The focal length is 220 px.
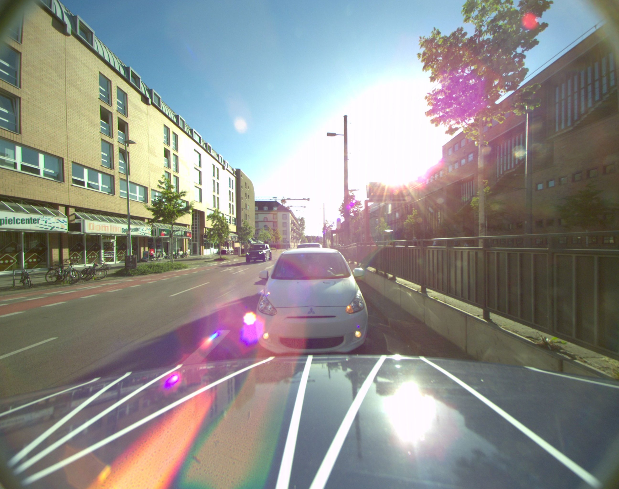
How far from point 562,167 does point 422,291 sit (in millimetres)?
32998

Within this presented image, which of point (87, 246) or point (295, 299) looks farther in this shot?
point (87, 246)

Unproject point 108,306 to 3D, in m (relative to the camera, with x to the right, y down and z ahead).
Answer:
(-6.29, 1.85, 6.77)

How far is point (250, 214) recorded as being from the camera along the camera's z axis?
5943 centimetres

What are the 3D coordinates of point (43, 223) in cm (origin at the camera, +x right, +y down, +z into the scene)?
(-1686, -147, 1374)

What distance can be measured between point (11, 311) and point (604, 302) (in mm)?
12081

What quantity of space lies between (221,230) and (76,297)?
19496mm

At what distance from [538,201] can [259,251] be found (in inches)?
1299

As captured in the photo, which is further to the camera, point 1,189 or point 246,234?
point 246,234

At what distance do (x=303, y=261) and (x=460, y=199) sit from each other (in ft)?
157

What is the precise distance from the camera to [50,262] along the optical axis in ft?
49.9

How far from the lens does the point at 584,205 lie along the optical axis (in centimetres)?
1893

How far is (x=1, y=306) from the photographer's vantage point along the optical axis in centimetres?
725

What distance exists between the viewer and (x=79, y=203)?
643 inches

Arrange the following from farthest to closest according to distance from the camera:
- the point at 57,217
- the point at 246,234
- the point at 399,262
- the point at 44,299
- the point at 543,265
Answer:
the point at 246,234, the point at 57,217, the point at 543,265, the point at 44,299, the point at 399,262

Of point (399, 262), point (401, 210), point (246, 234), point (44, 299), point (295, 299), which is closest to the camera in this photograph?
point (295, 299)

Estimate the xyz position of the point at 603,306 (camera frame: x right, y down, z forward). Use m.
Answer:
(1.97, 0.40, 1.47)

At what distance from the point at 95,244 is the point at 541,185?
157ft

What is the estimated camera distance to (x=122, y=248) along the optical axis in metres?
21.1

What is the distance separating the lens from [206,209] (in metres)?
35.9

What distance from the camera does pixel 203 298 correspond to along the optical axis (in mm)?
7367

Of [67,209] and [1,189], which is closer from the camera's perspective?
[1,189]

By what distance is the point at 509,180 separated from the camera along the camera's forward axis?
1288 inches
